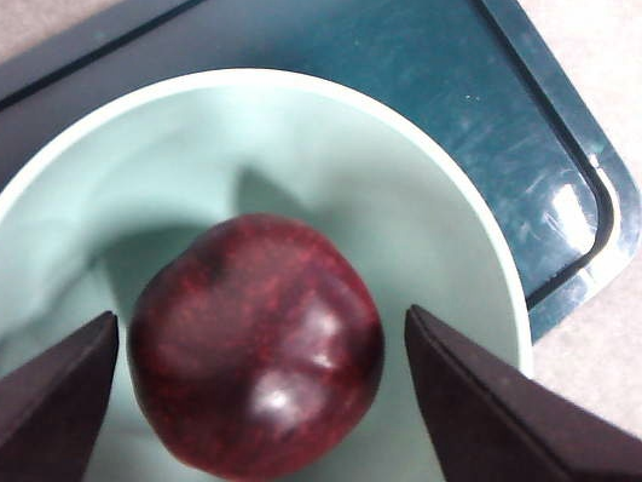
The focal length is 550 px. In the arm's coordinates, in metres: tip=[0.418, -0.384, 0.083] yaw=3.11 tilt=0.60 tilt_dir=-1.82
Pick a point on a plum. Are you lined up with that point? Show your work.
Plum: at (255, 344)
Where the gripper would land if lowered vertically: (268, 324)
Error right in the picture ≈ -0.005 m
Error up in the picture ≈ -0.003 m
Picture right, in the arm's axes = (cos(yaw), sin(yaw)) = (cos(3.11), sin(3.11)) = (-1.000, 0.032)
Picture up, in the arm's axes = (-sin(yaw), cos(yaw)) = (-0.032, -1.000)
Move = error right × picture right + error up × picture up = -0.005 × (-1.000, 0.032) + (-0.003) × (-0.032, -1.000) = (0.005, 0.003) m
New position = tip + move = (0.418, -0.384) + (0.005, 0.003) = (0.423, -0.381) m
Length of the move = √(0.005² + 0.003²) = 0.006 m
Lined up (within 0.02 m)? 0.006 < 0.02, so yes
